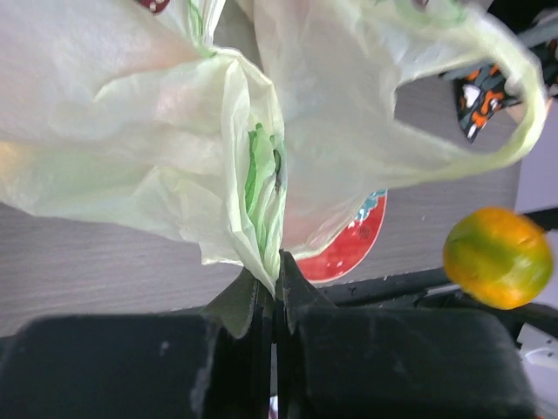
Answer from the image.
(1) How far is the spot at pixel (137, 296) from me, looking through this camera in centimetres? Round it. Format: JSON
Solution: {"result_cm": 35}
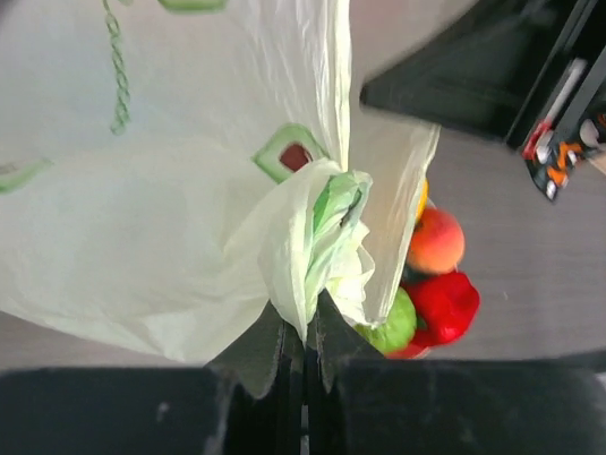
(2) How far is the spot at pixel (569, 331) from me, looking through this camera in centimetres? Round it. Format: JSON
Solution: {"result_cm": 70}
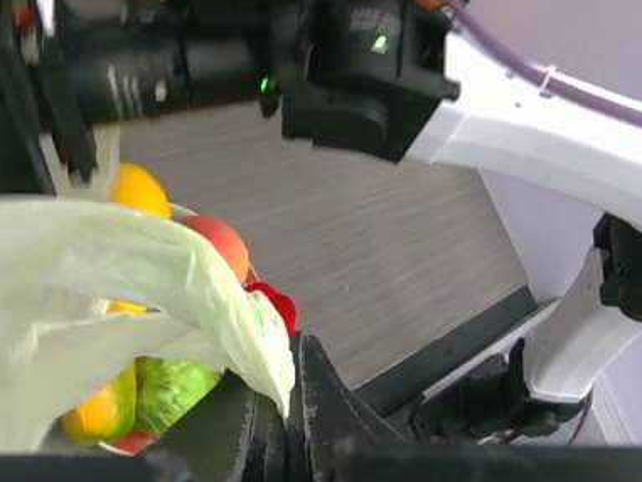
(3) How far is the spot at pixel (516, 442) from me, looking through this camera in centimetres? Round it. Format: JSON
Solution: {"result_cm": 73}
